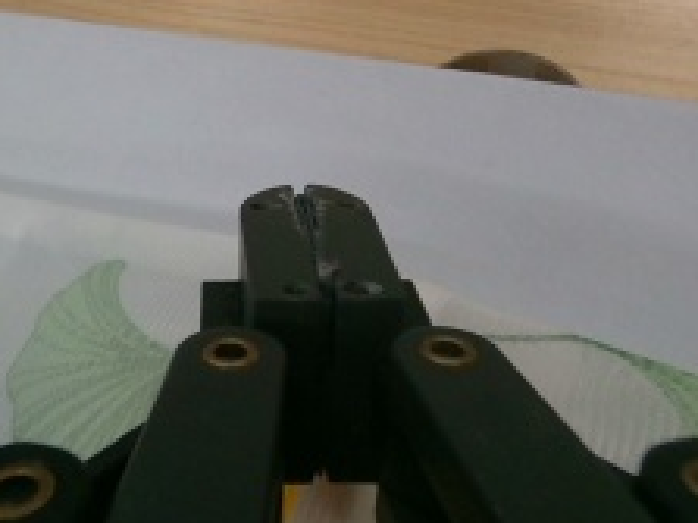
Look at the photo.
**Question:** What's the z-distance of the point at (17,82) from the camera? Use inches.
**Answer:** About 7.8 inches

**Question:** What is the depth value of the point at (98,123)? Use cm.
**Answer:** About 18.6 centimetres

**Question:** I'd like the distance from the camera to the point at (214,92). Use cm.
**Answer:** About 18.3 centimetres

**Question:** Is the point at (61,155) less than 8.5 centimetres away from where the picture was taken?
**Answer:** No

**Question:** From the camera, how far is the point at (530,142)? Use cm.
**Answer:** About 16.1 centimetres

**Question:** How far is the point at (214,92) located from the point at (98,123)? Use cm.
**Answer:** About 3.5 centimetres

